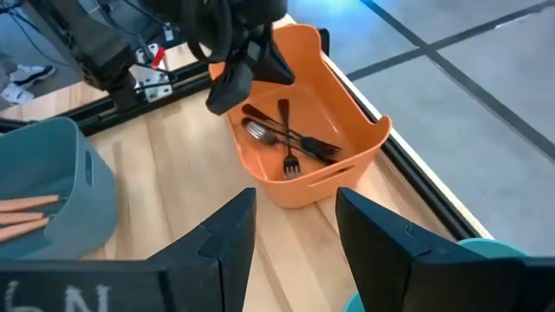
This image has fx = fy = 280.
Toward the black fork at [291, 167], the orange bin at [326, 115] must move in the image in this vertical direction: down.
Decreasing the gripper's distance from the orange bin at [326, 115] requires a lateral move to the right.
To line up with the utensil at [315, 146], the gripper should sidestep right.
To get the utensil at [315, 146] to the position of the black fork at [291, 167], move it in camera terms 3.9 cm to the left, 3.4 cm down and 1.9 cm back.
